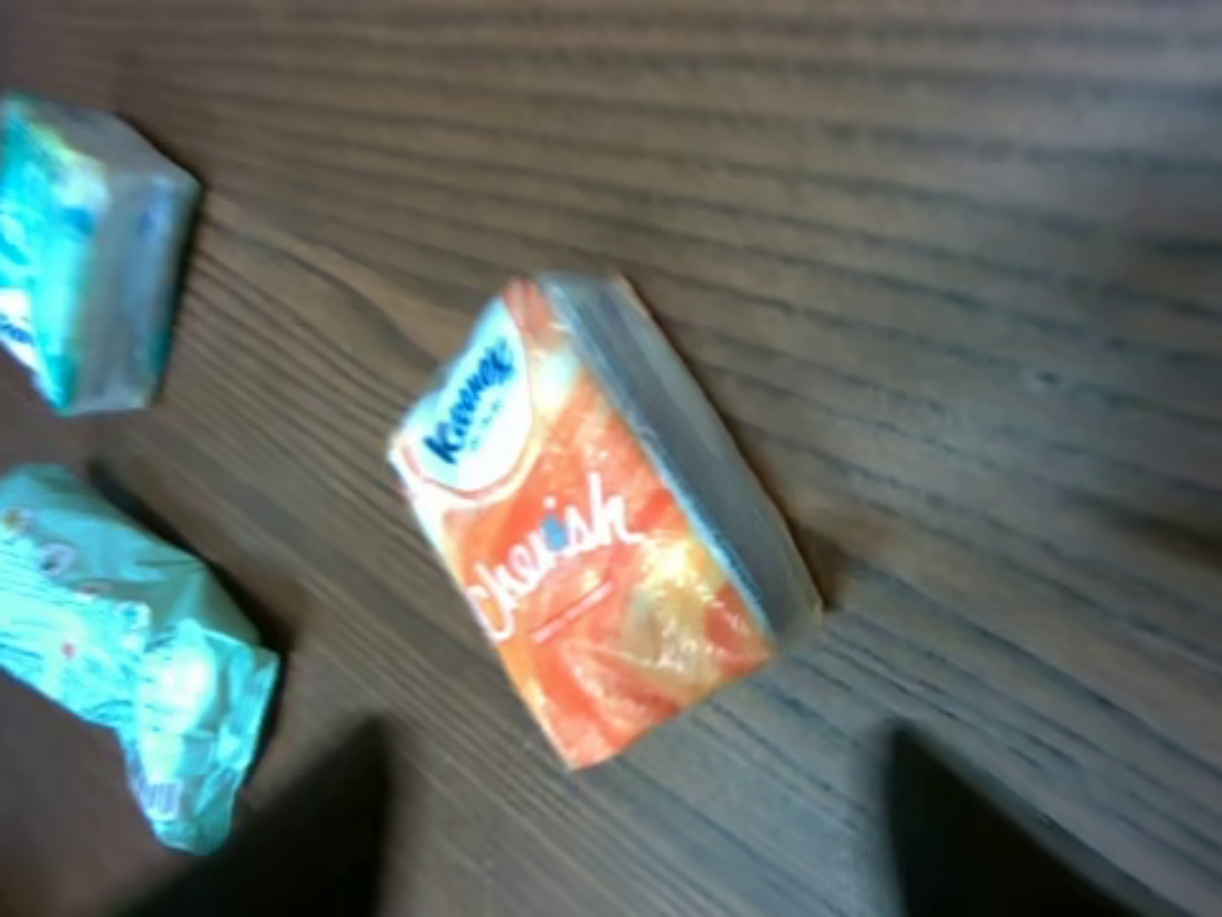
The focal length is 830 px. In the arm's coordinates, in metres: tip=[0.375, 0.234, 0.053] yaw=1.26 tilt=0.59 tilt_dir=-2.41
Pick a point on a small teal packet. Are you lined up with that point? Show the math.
Small teal packet: pixel (98, 612)
Spot straight below the gripper: (778, 650)
Gap right in the image: about -0.203 m
Gap up in the image: about -0.029 m (as if seen from straight overhead; perspective puts the point's pixel above the landing spot)
Image right, in the arm's axes = (cos(yaw), sin(yaw)) = (cos(1.26), sin(1.26)) = (0.306, 0.952)
Image up, in the arm's axes = (-sin(yaw), cos(yaw)) = (-0.952, 0.306)
Move = gap right * image right + gap up * image up = -0.203 * (0.306, 0.952) + (-0.029) * (-0.952, 0.306) = (-0.035, -0.202) m
New position = tip + move = (0.375, 0.234) + (-0.035, -0.202) = (0.340, 0.032) m
Distance to move = sqrt((-0.035)^2 + (-0.202)^2) = 0.205 m
Lined up (within 0.02 m)? 0.205 >= 0.02, so no
